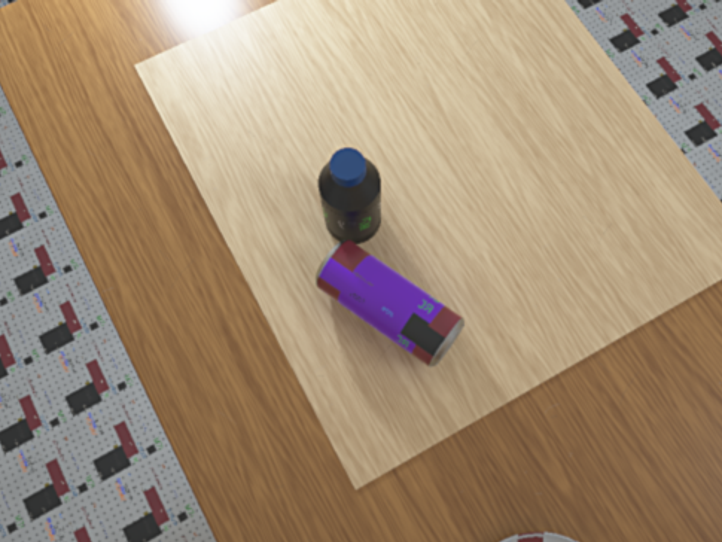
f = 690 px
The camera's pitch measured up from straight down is 19 degrees.
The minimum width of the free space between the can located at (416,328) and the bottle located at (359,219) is 0.3 inches.
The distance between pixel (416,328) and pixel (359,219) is 4.3 inches.
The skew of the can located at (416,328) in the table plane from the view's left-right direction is 37 degrees.
